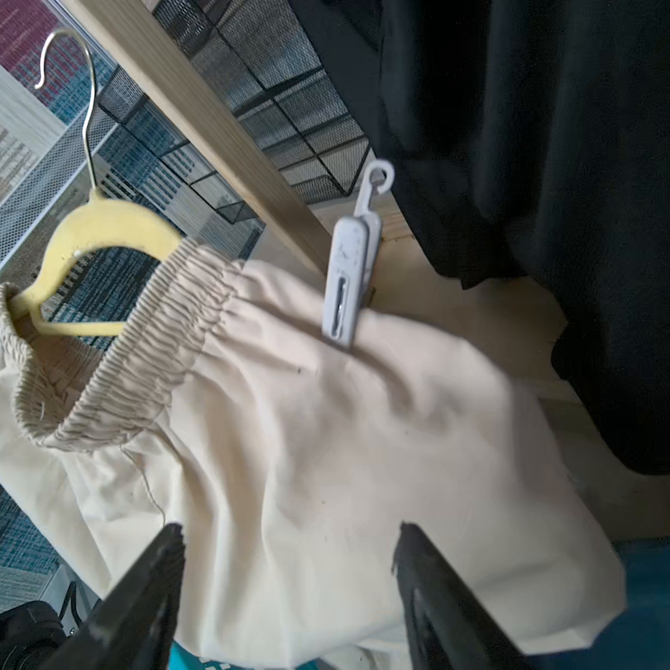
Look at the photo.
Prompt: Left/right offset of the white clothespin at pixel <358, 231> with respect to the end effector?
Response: Looks like 25mm right.

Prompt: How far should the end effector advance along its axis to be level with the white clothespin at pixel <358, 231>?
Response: 84mm or so.

